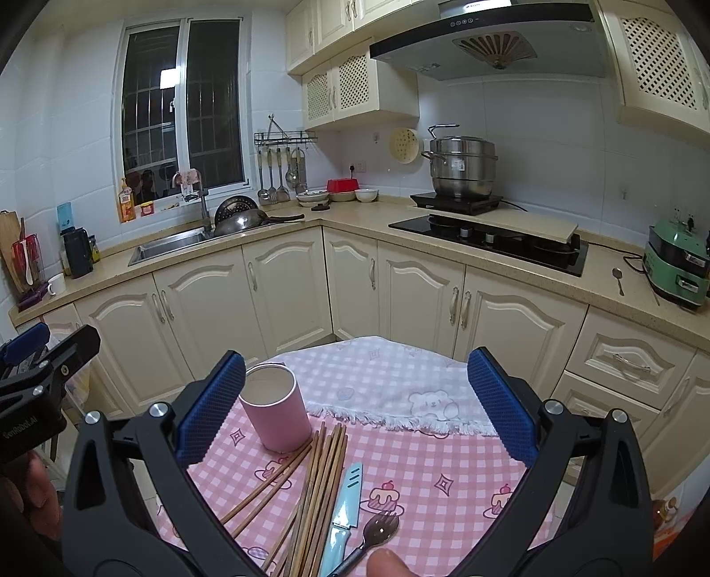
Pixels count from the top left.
- I need to know: is the surface at <256, 155> nearer the camera than the surface at <133, 285> is? Format: JSON
- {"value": false}
- In terms of distance from the camera, does the surface at <528, 423> exceed the surface at <546, 89>? Format: JSON
- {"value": false}
- What distance is the surface at <245, 486> from the camera at? (Unit: cm) Format: JSON
- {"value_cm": 25.9}
- What is the depth value of the surface at <341, 175>? (Unit: cm) Format: JSON
- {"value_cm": 204.0}
- How far is the surface at <347, 95> from where the picture was taken? (Unit: cm) Format: JSON
- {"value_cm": 130.8}
- Determine the distance from the surface at <133, 285> to the surface at <546, 89>. (Unit: cm) Format: JSON
- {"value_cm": 195.6}
